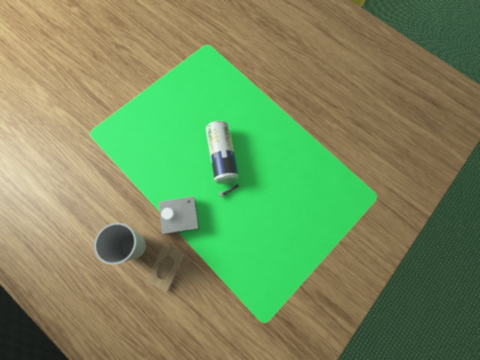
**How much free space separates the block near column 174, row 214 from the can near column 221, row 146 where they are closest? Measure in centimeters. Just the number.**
5.4

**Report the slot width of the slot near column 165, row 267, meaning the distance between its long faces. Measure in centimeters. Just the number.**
2.4

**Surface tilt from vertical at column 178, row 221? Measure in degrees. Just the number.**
90

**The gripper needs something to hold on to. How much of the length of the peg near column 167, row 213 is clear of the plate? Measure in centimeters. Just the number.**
1.5

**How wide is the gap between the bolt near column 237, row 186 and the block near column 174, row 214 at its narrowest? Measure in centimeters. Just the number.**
5.3

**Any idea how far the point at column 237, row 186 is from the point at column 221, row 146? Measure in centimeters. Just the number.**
9.4

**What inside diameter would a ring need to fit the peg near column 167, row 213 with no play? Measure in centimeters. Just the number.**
2.3

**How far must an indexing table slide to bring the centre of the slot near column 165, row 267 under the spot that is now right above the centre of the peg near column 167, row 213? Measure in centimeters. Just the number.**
10.4

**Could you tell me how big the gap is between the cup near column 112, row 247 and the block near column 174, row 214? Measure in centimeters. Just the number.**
3.9

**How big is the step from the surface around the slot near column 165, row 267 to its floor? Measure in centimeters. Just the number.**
0.8

